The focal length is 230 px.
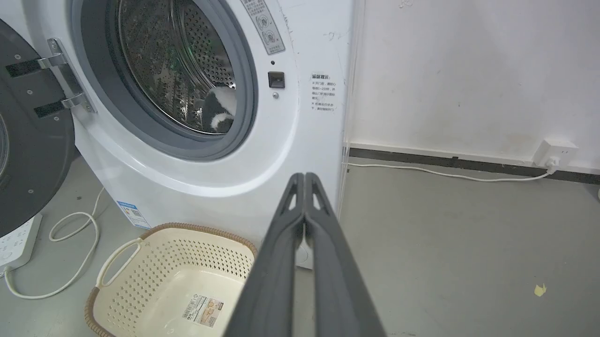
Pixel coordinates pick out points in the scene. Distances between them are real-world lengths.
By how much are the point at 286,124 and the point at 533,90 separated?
81.3 centimetres

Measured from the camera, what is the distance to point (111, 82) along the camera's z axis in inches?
16.92

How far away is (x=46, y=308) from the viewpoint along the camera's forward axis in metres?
0.54

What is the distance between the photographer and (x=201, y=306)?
52.9cm

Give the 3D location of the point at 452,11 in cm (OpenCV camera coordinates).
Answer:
(42.5, -42.3, 60.3)

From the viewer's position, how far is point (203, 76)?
1.875 ft

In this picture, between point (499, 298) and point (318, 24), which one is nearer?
point (318, 24)

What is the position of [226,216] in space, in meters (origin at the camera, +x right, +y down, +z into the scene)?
(-0.158, 0.114, 0.514)

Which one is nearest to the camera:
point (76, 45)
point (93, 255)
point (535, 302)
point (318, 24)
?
point (318, 24)

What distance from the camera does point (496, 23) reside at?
590 mm

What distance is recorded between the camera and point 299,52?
0.27 metres

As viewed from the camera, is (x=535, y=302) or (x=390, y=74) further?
(x=390, y=74)

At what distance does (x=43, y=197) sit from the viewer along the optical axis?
436mm

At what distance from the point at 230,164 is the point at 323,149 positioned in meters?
0.20

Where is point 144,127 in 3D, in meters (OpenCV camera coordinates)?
(-0.314, -0.079, 0.467)

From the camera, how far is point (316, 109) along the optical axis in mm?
303

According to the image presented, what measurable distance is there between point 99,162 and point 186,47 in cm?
34.0

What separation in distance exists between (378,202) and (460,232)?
243 mm

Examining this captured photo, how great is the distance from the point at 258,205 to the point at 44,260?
74.3 cm

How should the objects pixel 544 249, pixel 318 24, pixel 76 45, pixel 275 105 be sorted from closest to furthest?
pixel 318 24 < pixel 275 105 < pixel 76 45 < pixel 544 249

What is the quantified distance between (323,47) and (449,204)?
716 millimetres

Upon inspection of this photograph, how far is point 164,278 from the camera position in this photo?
0.57 meters

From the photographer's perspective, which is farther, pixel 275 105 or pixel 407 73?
pixel 407 73
